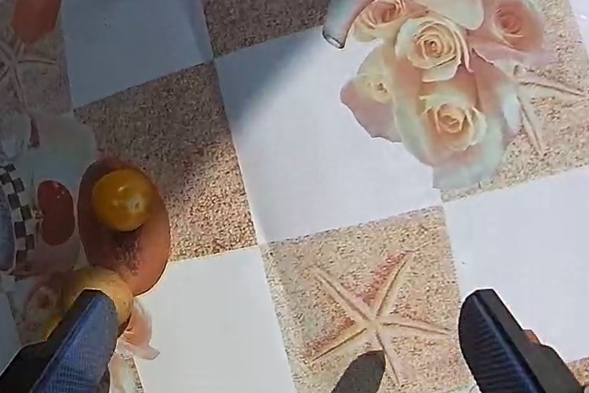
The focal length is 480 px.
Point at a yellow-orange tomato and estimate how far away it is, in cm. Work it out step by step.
Location: (125, 195)
Edges: (101, 177), (145, 221)
Apparent size = sqrt((145 - 101)^2 + (221 - 177)^2) = 62 px
True size ≈ 2.2 cm
Depth = focal length * true size / apparent size = 480 * 2.2 / 62 = 17.0 cm
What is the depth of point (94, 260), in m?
0.178
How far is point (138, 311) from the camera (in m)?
0.173
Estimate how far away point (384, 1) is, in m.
0.152
